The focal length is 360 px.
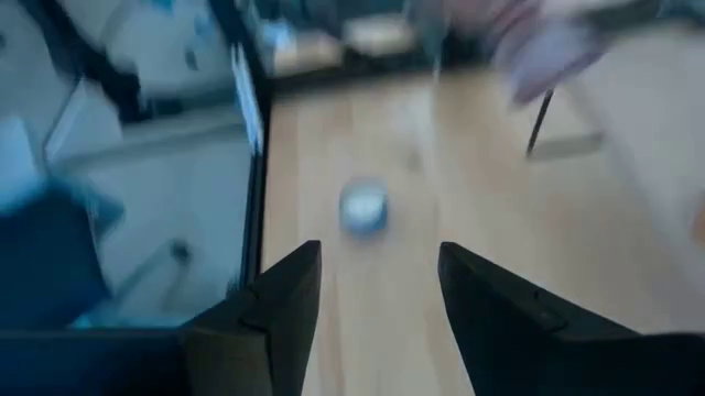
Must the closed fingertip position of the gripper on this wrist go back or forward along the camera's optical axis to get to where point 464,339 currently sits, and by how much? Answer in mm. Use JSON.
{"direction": "back", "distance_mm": 20}

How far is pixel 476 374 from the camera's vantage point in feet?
0.27

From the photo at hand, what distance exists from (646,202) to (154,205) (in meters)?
1.74

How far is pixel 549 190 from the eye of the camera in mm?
455

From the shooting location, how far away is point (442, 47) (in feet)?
2.03

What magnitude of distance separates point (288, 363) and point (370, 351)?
339mm

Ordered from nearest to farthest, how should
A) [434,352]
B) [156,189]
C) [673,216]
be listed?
[434,352] < [673,216] < [156,189]

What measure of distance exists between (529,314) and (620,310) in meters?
0.40

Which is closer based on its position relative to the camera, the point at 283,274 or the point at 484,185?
the point at 283,274

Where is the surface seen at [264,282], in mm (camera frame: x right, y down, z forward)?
(-18, 18, 76)

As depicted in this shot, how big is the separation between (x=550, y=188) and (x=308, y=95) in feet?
1.37

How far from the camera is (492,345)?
0.248ft

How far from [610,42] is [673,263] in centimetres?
40.4

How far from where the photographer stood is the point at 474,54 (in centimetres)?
61.6

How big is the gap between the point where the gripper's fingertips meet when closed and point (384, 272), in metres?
0.33

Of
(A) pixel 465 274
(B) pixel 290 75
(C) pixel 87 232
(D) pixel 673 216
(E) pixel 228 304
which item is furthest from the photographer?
(C) pixel 87 232

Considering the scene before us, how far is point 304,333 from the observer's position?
0.276 ft

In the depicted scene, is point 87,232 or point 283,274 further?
point 87,232

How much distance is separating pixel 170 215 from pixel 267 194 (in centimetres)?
125.0

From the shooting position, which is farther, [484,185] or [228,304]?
[484,185]

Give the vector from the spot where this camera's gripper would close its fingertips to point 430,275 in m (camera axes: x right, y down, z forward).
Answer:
(0.082, 0.074, 0.309)

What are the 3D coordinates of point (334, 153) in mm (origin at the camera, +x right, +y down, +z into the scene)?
(-25, -67, 553)

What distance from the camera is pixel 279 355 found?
0.06m

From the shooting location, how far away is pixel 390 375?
364 millimetres

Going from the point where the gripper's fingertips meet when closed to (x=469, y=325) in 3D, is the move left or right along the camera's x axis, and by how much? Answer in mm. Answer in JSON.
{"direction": "right", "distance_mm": 18}

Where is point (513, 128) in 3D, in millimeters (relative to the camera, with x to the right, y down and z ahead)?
(239, -101, 524)

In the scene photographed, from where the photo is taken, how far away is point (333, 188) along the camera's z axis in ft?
1.69
